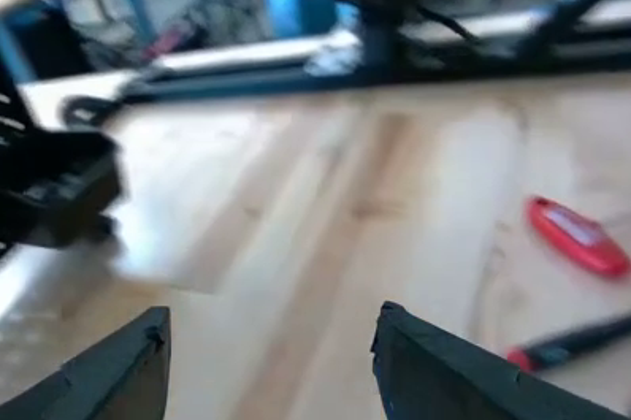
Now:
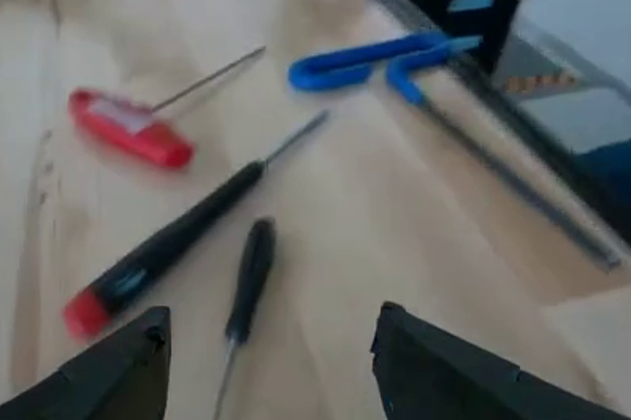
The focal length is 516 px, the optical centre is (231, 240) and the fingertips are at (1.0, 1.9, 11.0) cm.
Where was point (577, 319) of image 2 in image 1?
out of view
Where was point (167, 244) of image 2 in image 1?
[587, 335]
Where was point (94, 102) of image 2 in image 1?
[547, 209]
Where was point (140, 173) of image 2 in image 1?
[579, 275]
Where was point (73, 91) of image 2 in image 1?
[529, 196]
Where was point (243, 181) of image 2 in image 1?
out of view
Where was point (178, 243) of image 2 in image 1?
[597, 337]
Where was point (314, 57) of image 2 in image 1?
out of view
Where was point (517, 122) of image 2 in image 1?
out of view
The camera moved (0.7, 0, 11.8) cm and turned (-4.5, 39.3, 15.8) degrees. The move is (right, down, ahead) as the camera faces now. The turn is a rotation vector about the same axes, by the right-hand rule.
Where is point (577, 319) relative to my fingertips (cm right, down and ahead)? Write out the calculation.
Same point in image 1: out of view, so can't triangulate
Depth by eye ~ 18.3 cm
Right of the camera ~ 12.5 cm
Down from the camera ~ 2.8 cm
From the fingertips = (right, down, depth) - fingertips = (12.5, 2.8, 18.3) - (1.0, 1.9, 11.0) = (11.5, 0.9, 7.3) cm
Would the fingertips close on that exact spot? no
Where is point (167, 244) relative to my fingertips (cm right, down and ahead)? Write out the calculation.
Same point in image 1: (587, 335)
Lens distortion: small, but the shift is too small to rely on once the turn is undone
Depth by eye ~ 19.5 cm
Right of the camera = (x - centre x) * depth / focal length = (167 - 231) * 19.5 / 516 = -2.4 cm
Down from the camera = (y - centre y) * depth / focal length = (244 - 240) * 19.5 / 516 = 0.2 cm
From the fingertips = (right, down, depth) - fingertips = (-2.4, 0.2, 19.5) - (1.0, 1.9, 11.0) = (-3.4, -1.7, 8.5) cm
Would the fingertips close on that exact spot? no
